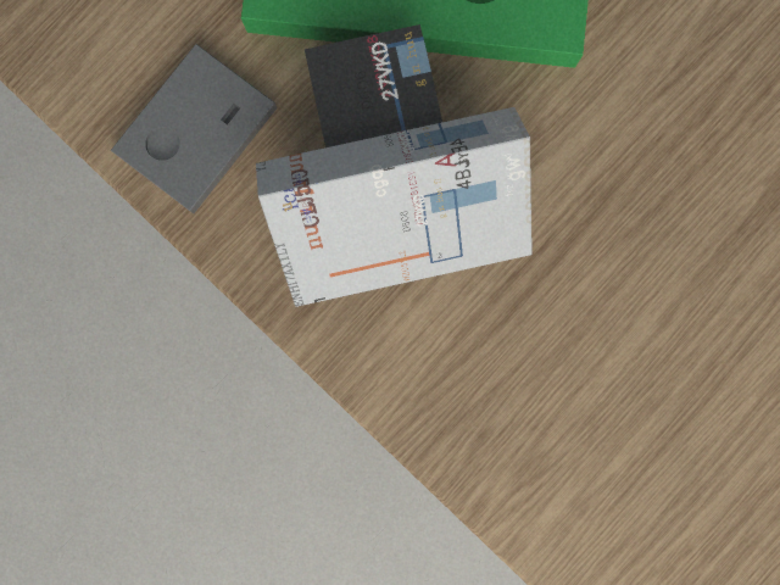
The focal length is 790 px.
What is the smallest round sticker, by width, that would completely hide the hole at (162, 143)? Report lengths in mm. approx. 18 mm
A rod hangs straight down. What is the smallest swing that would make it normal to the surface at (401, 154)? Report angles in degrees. approx. 40°
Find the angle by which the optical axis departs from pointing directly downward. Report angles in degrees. approx. 5°
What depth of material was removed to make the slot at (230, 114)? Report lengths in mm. approx. 6 mm
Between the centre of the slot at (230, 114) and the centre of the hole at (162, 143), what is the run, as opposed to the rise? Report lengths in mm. approx. 39 mm
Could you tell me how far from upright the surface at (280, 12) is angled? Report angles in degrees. approx. 90°
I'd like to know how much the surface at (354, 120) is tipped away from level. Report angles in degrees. approx. 0°
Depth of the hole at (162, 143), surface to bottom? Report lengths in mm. approx. 3 mm
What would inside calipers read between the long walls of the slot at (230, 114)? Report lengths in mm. approx. 5 mm
